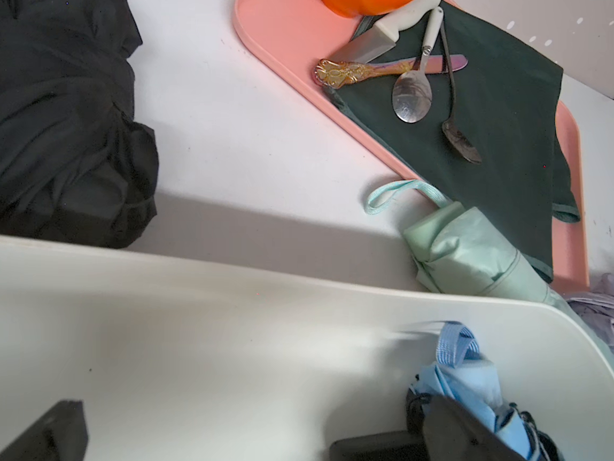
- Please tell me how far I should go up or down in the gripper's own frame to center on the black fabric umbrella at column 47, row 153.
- Up by 4.6 centimetres.
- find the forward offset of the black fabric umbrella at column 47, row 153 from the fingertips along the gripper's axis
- Roughly 6.2 centimetres.
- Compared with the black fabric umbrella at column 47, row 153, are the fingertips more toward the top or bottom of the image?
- Bottom.
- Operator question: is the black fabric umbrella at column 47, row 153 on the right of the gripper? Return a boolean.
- False
